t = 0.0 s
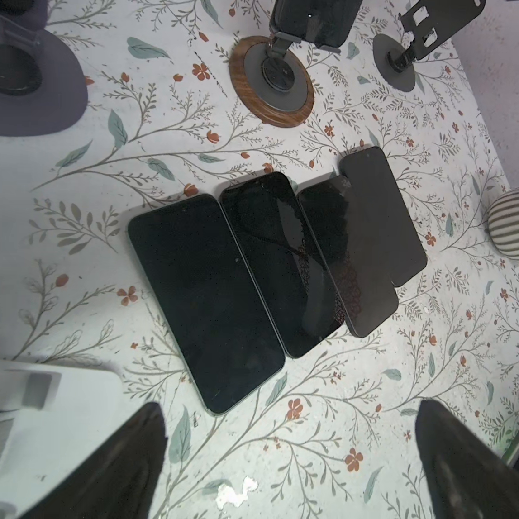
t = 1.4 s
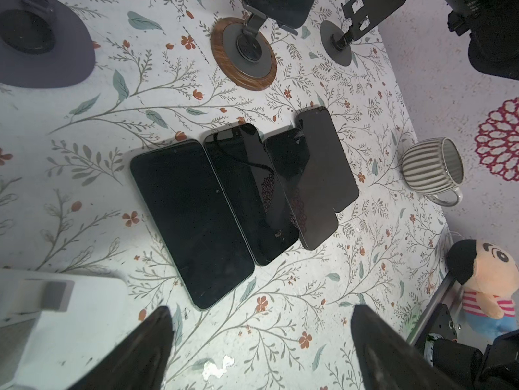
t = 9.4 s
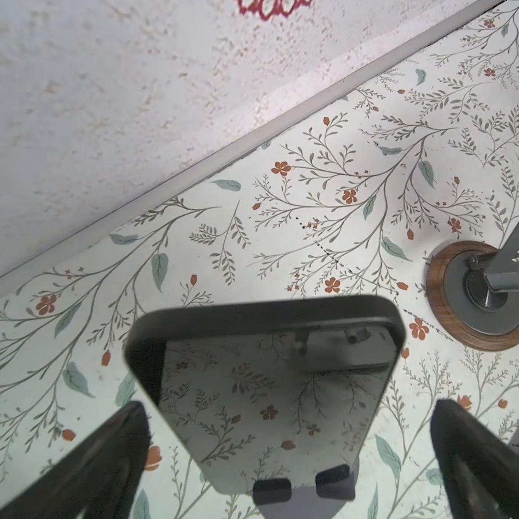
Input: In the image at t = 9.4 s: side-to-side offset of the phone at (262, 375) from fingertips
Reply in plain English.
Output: Close to 0.3 inches to the left.
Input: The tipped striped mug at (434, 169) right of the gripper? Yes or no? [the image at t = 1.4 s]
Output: yes
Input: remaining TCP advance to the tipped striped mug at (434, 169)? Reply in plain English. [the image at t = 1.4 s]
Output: Around 11.9 inches forward.
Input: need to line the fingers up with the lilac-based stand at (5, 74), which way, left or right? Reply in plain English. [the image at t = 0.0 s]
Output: Left for the lilac-based stand at (5, 74).
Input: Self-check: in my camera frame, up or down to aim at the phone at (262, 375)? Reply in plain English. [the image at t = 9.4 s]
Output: Should be up.
